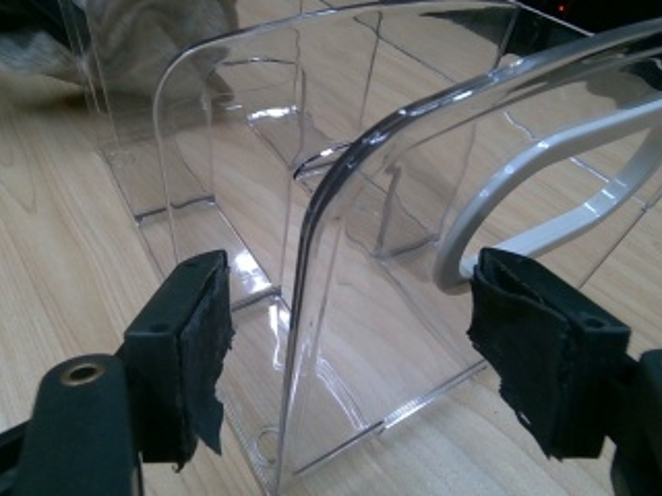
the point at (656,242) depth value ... 281 mm.
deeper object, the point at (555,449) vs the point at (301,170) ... The point at (301,170).
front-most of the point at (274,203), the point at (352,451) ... The point at (352,451).
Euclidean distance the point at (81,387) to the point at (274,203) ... 207 mm.
